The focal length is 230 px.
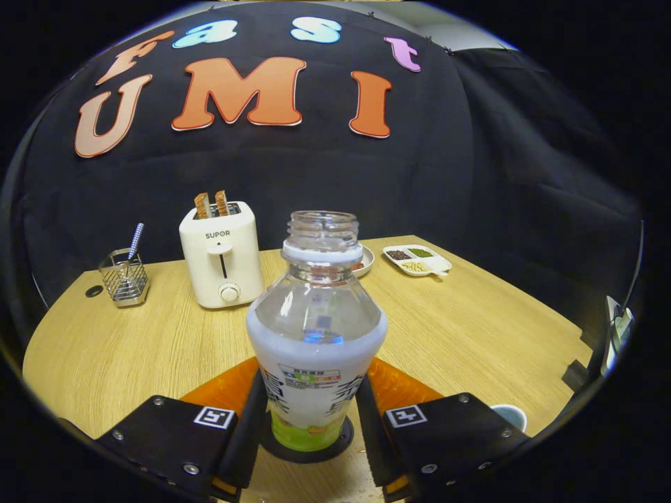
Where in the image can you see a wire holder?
[125, 279]

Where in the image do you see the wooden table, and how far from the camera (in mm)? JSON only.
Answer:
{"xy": [139, 349], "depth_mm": 204}

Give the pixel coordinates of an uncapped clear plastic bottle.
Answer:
[314, 349]

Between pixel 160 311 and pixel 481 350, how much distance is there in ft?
1.735

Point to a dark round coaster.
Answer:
(342, 439)

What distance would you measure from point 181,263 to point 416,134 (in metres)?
0.921

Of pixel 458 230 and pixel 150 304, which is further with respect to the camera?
pixel 458 230

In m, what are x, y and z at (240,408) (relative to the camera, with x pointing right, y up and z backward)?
(-0.040, -0.080, -0.072)

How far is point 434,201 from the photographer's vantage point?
2.955ft

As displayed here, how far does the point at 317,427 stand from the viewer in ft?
0.334

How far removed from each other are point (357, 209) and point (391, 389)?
683 mm

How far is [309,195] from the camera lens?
0.638m

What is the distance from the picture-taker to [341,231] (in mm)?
86

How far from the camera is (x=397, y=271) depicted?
511 millimetres

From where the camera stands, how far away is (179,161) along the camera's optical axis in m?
0.439

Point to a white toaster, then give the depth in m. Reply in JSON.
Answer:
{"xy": [221, 258], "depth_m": 0.307}

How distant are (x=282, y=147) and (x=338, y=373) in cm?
61.9

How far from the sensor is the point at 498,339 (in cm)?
28.7

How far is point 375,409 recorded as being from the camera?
0.251 feet

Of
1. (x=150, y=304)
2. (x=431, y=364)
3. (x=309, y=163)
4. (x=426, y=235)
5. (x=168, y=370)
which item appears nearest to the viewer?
(x=168, y=370)

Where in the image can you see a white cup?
(511, 416)

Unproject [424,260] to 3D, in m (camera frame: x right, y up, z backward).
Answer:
(0.235, -0.024, -0.572)

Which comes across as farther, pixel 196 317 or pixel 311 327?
pixel 196 317
